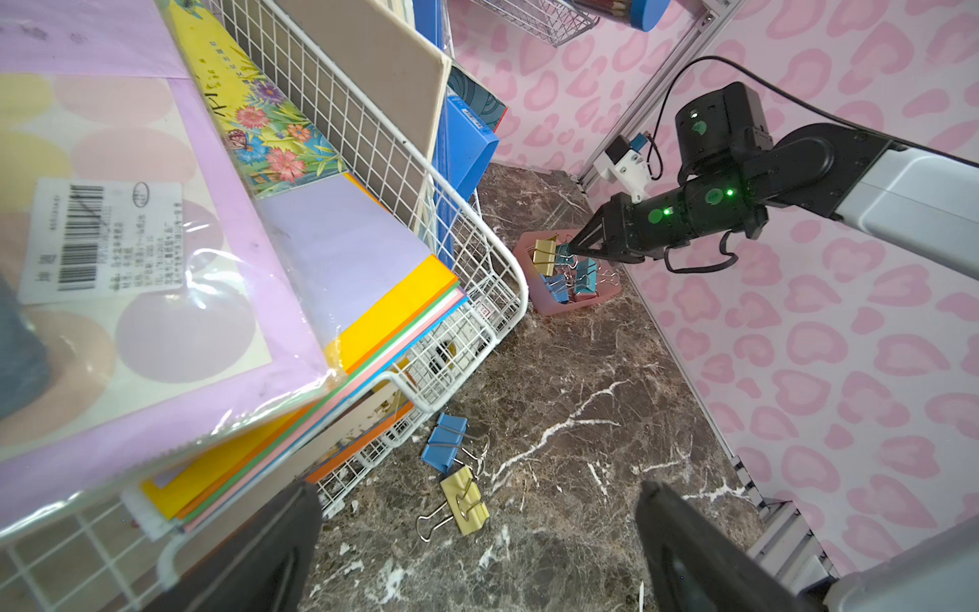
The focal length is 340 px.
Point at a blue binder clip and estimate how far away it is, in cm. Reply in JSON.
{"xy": [443, 447], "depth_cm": 34.9}
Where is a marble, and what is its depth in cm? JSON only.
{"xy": [579, 400], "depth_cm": 48.1}
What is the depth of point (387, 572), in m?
0.29
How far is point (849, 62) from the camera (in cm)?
49.6
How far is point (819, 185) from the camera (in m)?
0.27
